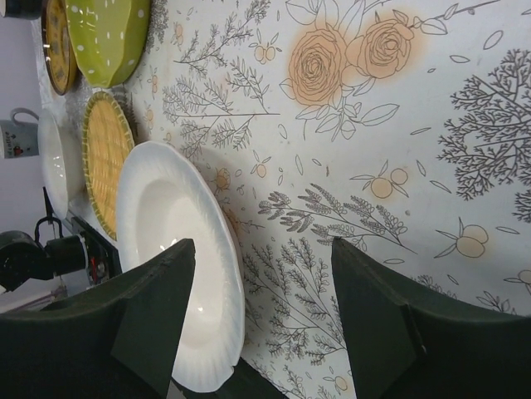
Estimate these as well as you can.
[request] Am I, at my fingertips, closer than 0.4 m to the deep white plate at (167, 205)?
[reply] yes
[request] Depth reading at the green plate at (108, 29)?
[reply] Roughly 0.357 m from the viewpoint.
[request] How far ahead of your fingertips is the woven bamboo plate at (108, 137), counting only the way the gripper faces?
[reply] That'd be 0.239 m.
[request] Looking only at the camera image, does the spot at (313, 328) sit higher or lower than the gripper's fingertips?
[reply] The spot at (313, 328) is lower in the camera image.
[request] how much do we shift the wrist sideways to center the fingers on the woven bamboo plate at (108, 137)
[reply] My estimate is 0.196 m left.
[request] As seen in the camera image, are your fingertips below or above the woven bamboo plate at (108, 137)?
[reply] The fingertips appear below the woven bamboo plate at (108, 137) in the camera image.
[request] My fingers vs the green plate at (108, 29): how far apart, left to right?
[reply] Roughly 0.174 m left.
